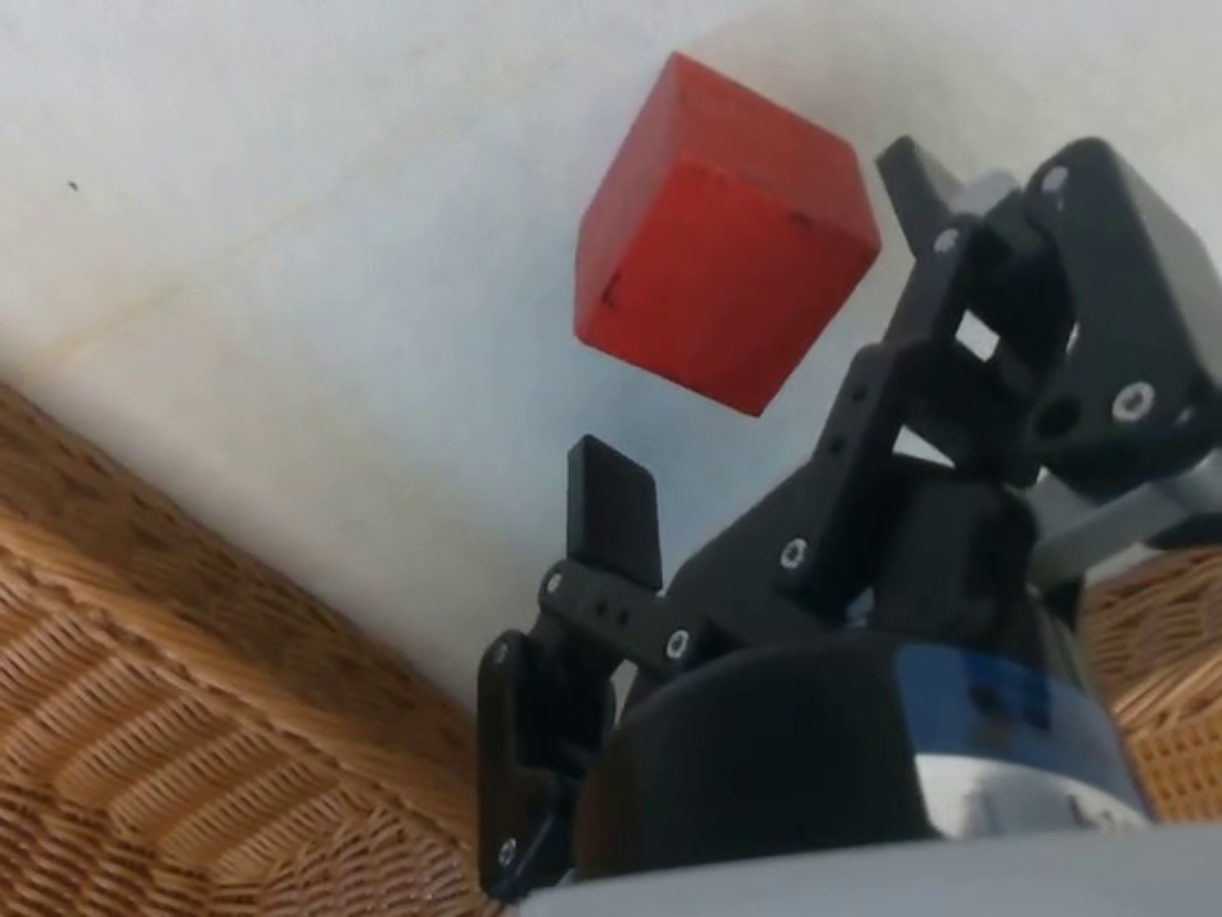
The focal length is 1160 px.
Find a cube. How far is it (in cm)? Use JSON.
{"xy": [724, 234], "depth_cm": 22.6}
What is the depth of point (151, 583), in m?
0.32
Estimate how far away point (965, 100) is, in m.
0.27
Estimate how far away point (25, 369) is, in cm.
32.2
